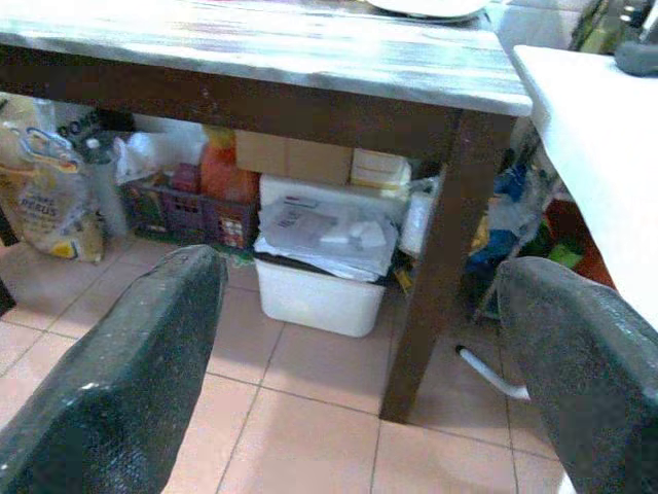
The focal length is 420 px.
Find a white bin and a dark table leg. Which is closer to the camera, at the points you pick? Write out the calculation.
White bin: at (302, 297), depth: about 97.5 cm
Dark table leg: at (480, 143), depth: about 47.8 cm
Depths: 47.8 < 97.5
Closer to the camera: dark table leg
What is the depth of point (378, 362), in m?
0.985
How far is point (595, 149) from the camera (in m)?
0.380
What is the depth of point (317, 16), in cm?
66.0
